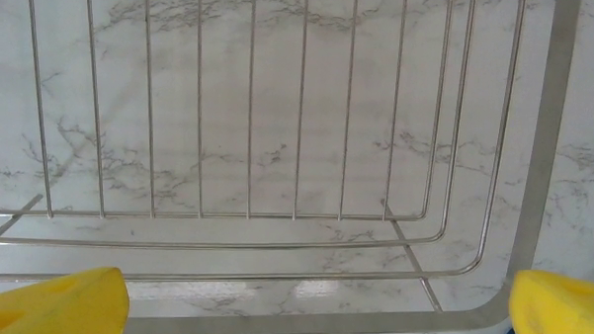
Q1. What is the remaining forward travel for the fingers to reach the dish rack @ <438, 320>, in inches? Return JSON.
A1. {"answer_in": 2.4}

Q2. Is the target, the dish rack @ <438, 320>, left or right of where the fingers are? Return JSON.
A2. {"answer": "right"}

